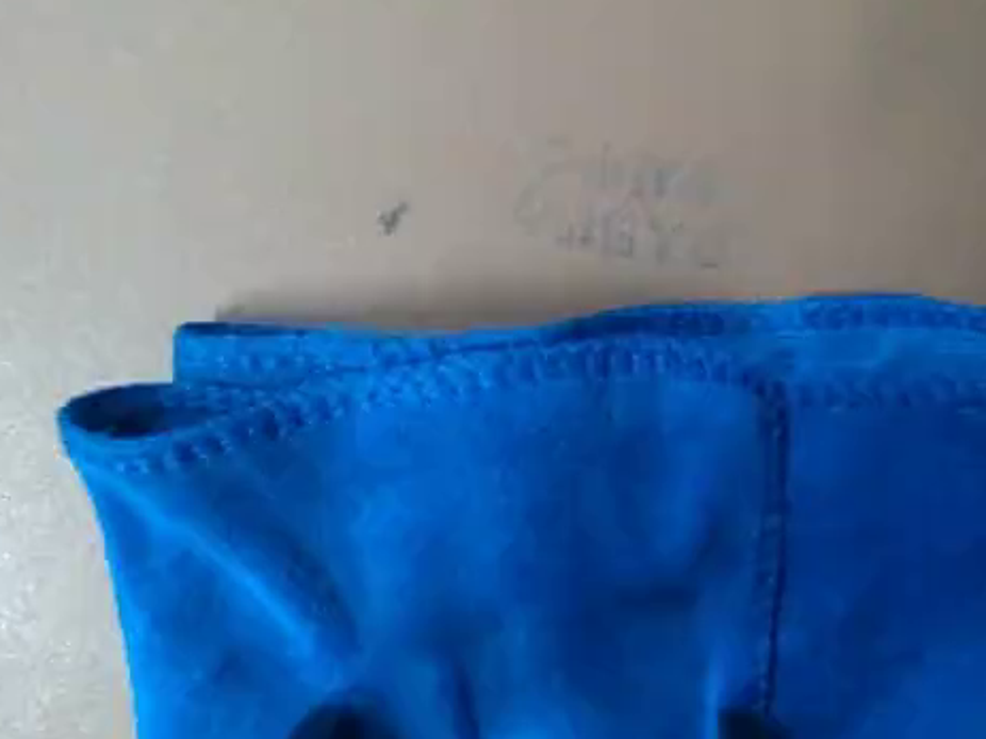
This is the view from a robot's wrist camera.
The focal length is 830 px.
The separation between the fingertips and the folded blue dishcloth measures five centimetres.
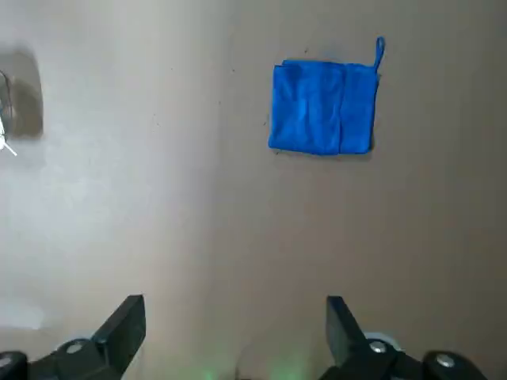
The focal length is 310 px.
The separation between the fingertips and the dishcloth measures forty-two centimetres.
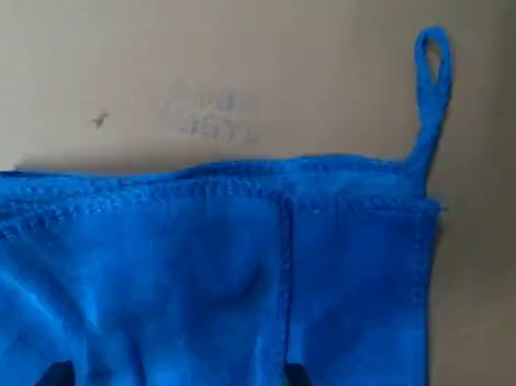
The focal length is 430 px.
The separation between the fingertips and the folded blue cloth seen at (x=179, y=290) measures three centimetres.
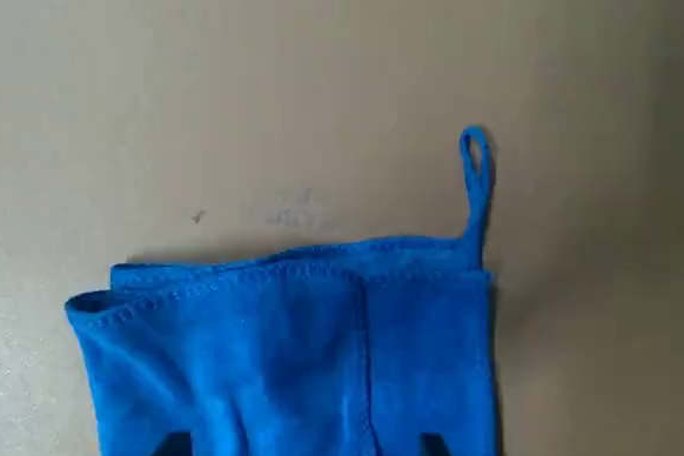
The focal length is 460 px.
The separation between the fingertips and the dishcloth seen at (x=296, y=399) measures three centimetres.
